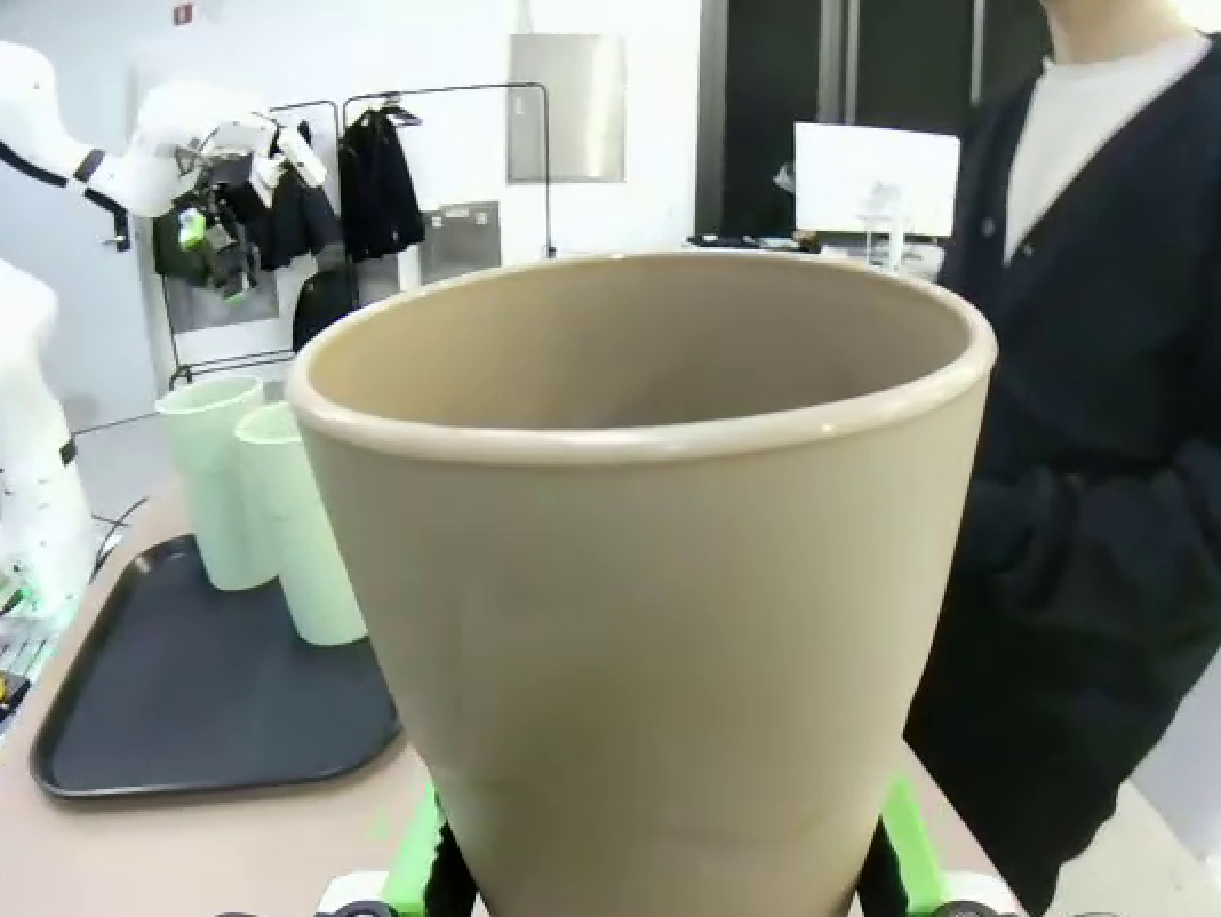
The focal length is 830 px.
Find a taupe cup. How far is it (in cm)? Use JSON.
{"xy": [648, 495], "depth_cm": 6.2}
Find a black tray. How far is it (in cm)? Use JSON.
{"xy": [195, 689], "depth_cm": 50.7}
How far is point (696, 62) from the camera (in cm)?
377.1
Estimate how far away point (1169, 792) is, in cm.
153.7
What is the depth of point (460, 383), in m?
0.12
